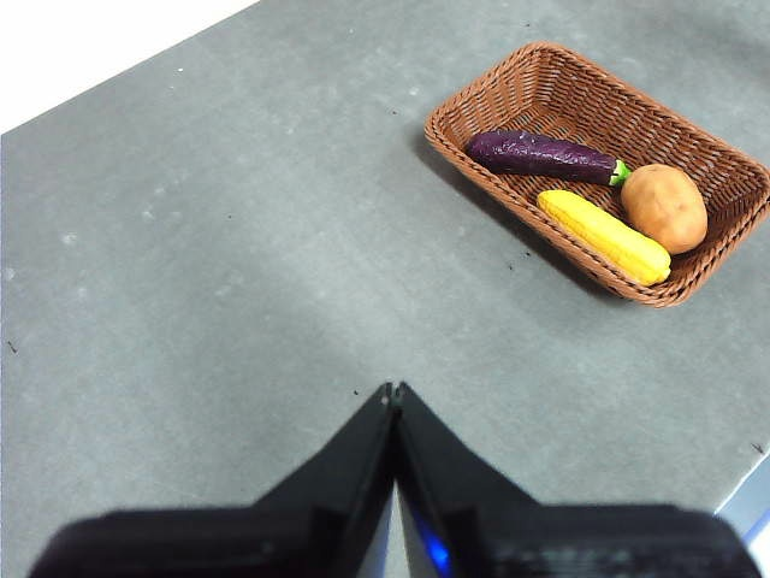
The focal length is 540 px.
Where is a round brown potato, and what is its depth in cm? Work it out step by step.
Location: (663, 206)
Edge pixels: (628, 178), (706, 233)
Size in pixels = √((706 - 628)² + (233 - 178)²) = 95 px
Physical size ≈ 8.5 cm
Distance = focal length × physical size / size in pixels = 540 × 8.5 / 95 = 48.3 cm
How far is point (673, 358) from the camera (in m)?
0.48
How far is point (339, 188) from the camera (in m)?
0.59
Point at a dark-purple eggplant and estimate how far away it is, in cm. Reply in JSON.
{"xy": [542, 155], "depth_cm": 55.4}
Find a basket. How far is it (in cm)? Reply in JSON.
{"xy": [566, 84], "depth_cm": 59.9}
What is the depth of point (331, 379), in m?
0.49
